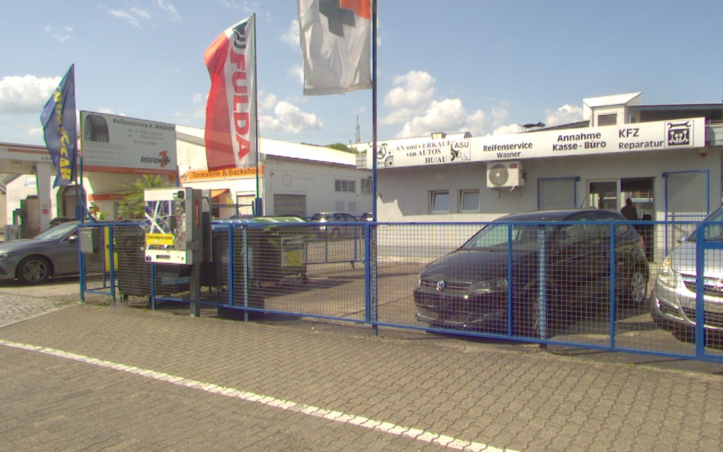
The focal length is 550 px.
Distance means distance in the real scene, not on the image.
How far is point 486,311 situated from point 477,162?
9.41 meters

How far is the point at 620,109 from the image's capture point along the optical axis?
7075cm

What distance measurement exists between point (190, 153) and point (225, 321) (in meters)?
28.1

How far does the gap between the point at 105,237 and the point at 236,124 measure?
415 centimetres

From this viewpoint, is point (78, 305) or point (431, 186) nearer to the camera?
point (78, 305)

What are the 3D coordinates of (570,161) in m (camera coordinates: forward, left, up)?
(13.97, -5.47, 1.61)

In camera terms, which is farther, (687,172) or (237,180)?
(237,180)

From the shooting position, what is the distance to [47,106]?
57.6 feet

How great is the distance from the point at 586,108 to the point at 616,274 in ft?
256

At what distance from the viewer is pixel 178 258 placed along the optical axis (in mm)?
7796

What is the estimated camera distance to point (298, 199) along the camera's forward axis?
107ft

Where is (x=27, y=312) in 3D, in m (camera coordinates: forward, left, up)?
(8.77, 5.13, -1.28)

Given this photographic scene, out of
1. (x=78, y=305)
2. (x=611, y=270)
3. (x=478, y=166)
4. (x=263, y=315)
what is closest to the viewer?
(x=611, y=270)

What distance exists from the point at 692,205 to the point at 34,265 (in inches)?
593

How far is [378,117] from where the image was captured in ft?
20.7

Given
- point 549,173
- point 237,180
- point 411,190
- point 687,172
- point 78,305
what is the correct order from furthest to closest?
point 237,180 → point 411,190 → point 549,173 → point 687,172 → point 78,305

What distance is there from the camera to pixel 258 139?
13.3 meters

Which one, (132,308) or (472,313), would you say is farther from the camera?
(132,308)

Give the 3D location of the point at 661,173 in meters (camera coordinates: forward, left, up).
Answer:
(12.77, -7.23, 1.23)

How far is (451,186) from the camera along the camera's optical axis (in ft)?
52.3

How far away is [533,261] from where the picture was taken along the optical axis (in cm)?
525

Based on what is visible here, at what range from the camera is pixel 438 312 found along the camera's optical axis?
20.2ft

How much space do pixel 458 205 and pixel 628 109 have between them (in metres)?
65.5
